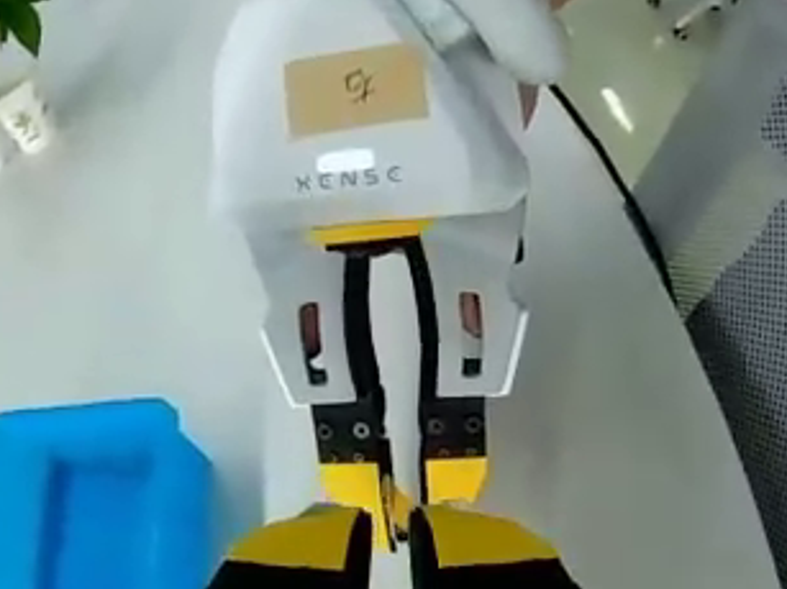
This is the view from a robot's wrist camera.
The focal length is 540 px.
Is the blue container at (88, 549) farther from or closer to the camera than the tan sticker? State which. Farther
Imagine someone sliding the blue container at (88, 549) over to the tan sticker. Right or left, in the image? Right
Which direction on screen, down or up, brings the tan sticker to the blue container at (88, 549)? Down
